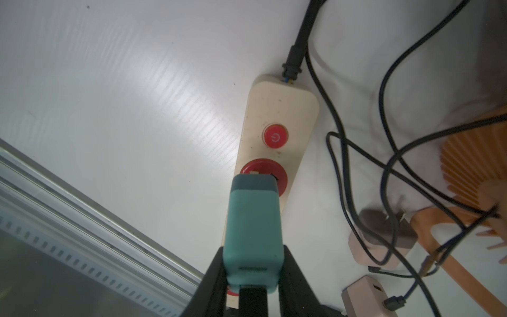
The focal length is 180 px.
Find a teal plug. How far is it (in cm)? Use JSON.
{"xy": [254, 245], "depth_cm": 7.0}
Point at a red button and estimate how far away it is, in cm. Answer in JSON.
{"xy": [275, 132], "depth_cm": 11.5}
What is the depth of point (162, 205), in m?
0.195
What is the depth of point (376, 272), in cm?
21.0
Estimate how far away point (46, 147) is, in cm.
17.3
